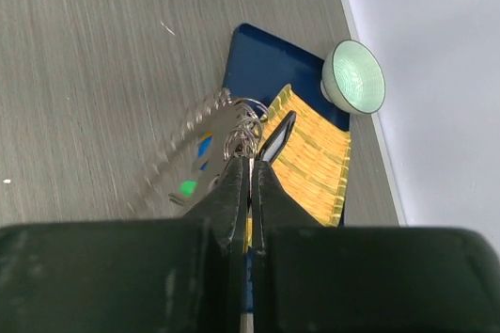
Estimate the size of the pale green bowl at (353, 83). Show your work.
Physical size ~ 11.1 cm
Opposite edges: (353, 40), (353, 113)
Size in the image = 113 - 40 = 73 px
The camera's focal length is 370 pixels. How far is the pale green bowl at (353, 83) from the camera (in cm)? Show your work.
Distance = focal length * physical size / size in the image = 370 * 11.1 / 73 = 56.3 cm
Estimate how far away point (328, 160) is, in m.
0.513
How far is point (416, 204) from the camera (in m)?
0.609
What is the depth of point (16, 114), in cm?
35.1
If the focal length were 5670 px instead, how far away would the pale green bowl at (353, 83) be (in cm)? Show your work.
Distance = focal length * physical size / size in the image = 5670 * 11.1 / 73 = 862.2 cm
